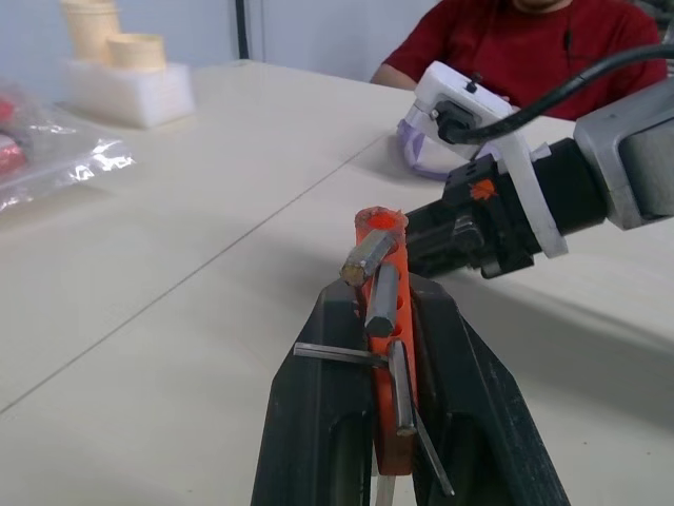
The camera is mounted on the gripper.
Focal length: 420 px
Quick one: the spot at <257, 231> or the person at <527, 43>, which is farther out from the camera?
person at <527, 43>
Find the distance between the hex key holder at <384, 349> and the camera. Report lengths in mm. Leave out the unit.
66
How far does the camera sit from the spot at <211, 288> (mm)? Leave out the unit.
247
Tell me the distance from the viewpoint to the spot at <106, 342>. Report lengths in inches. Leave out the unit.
8.3
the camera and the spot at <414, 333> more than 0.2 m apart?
nope
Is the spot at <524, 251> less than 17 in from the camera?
yep
